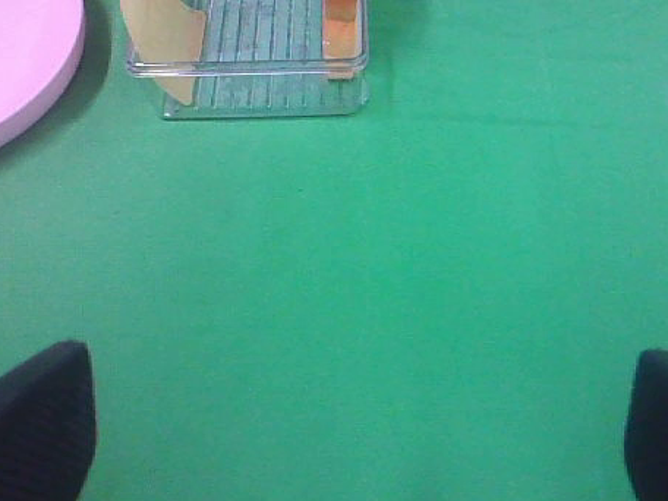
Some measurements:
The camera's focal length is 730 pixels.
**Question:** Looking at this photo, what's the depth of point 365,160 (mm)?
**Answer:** About 405mm from the camera.

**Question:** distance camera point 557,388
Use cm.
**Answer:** Point 557,388 sits about 33.4cm away.

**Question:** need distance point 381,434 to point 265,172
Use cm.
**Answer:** Approximately 15.7cm.

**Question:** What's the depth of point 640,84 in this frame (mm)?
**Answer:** That's 425mm.

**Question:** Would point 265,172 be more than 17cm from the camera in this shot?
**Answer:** Yes.

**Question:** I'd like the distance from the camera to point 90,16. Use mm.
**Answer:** Maybe 474mm.

